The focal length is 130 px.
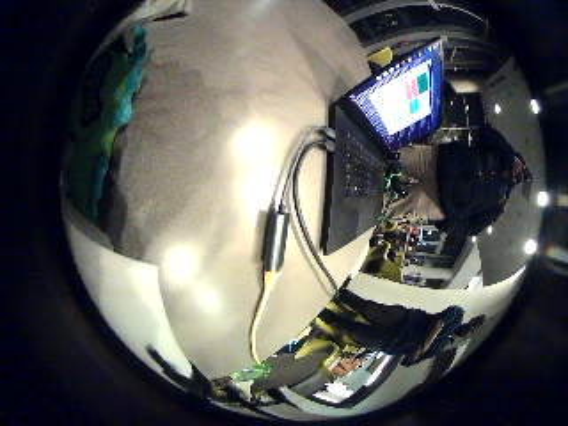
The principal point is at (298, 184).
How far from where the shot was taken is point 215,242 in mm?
95

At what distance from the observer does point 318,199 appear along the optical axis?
0.192 meters

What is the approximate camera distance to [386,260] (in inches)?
69.41

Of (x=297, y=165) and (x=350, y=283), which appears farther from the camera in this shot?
(x=350, y=283)

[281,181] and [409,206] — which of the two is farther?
[409,206]

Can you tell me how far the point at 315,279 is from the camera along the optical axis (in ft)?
0.613

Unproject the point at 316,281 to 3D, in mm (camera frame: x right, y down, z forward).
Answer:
(27, 178, 190)

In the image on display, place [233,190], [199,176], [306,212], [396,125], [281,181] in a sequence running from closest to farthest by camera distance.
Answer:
[199,176], [233,190], [281,181], [306,212], [396,125]

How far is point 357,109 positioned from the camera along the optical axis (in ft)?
0.724

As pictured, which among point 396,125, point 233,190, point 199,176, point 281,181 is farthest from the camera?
point 396,125

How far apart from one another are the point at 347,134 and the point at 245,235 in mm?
221

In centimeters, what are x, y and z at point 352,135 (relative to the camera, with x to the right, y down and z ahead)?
(9.9, -8.1, 24.1)

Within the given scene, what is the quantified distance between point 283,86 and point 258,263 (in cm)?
21.0

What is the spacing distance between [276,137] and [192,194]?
0.099 metres

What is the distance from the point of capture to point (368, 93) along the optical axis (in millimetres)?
186

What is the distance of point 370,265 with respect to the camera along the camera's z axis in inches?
81.68

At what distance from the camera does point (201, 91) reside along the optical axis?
3.31 inches

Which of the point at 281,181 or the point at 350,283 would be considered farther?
the point at 350,283

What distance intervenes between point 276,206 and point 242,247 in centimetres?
5.4

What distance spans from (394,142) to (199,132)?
19.14 inches

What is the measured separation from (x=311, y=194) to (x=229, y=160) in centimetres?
11.3

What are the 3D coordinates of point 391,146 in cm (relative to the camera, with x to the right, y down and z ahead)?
(30.7, -10.7, 39.2)

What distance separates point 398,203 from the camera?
2.209 ft
